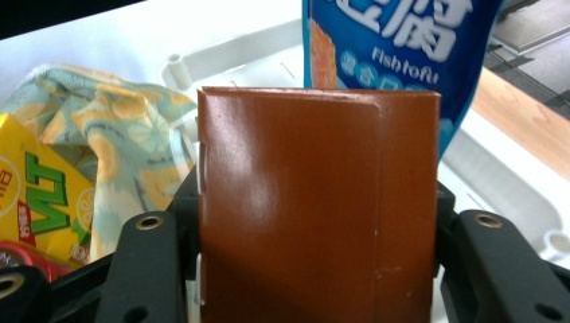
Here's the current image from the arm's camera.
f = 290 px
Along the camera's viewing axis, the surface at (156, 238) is 2.7 inches out.
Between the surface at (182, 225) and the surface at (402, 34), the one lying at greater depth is the surface at (402, 34).
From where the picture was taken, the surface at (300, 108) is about 2.7 inches away.
